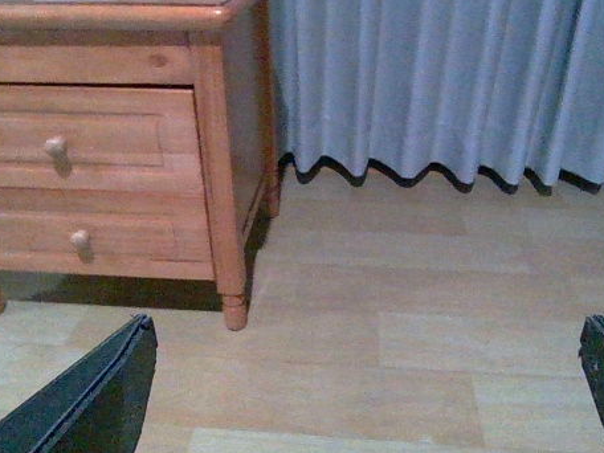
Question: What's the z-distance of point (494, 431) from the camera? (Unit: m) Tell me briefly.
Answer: I'd say 0.694 m.

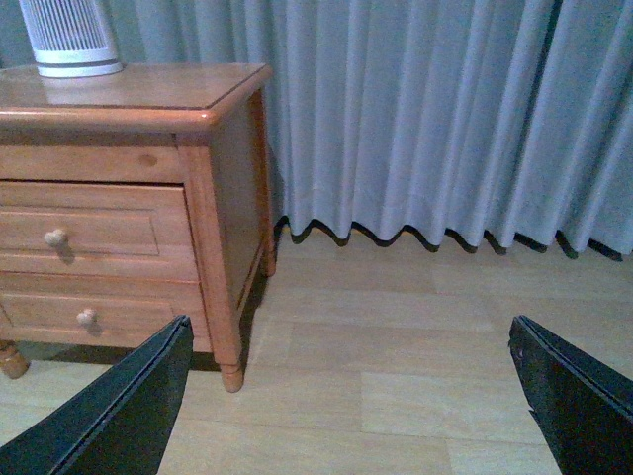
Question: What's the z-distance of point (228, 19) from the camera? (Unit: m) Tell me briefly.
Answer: I'd say 0.864 m.

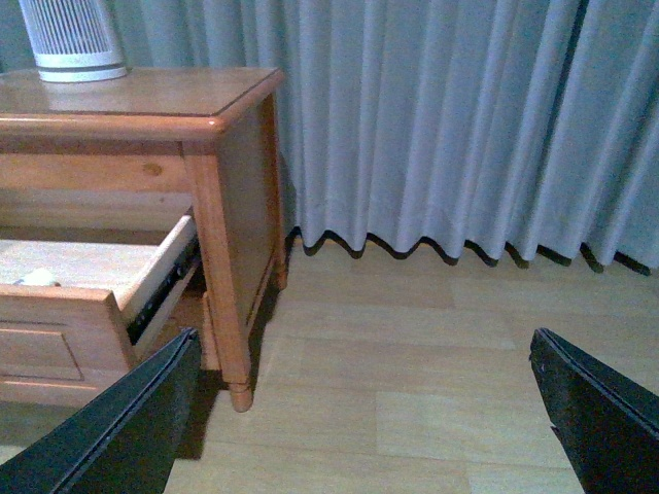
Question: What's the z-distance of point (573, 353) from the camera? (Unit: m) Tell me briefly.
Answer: I'd say 0.086 m.

